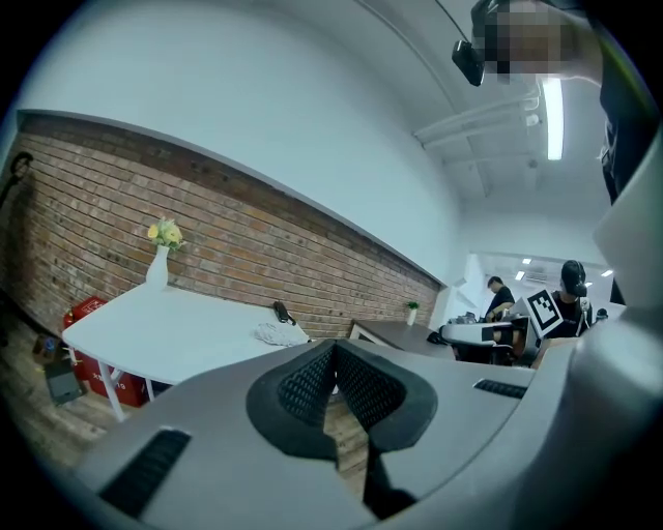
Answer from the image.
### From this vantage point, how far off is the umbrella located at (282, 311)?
Around 78.7 centimetres.

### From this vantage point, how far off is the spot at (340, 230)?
Around 110.0 centimetres.

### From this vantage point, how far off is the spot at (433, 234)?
Around 169.2 centimetres.

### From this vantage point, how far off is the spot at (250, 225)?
Around 77.4 centimetres.

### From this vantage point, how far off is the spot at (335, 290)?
Around 113.3 centimetres.

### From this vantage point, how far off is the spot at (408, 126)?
Around 126.3 centimetres.

